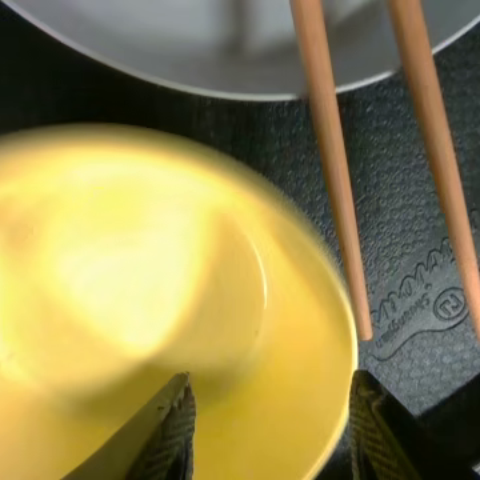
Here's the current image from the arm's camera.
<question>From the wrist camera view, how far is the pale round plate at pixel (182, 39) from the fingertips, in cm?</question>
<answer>It measures 10 centimeters.</answer>
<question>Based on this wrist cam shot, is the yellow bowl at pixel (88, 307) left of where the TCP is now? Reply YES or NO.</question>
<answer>YES</answer>
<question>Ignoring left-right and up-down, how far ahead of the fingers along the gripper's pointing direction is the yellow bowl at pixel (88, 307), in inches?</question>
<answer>About 2 inches along the axis.</answer>
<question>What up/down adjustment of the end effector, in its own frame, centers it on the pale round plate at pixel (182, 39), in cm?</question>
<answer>Go 7 centimeters up.</answer>
